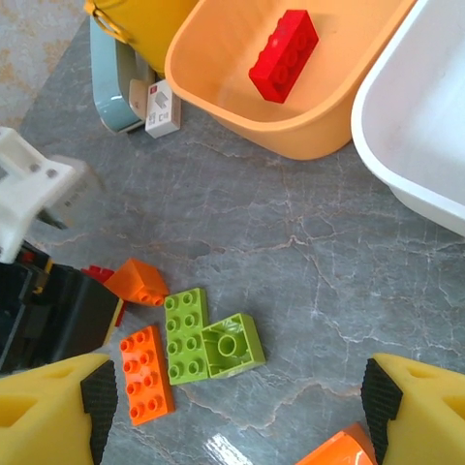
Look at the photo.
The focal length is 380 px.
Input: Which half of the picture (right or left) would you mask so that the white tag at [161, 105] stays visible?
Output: right
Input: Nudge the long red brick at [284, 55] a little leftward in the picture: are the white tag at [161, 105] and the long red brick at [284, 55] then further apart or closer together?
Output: closer together
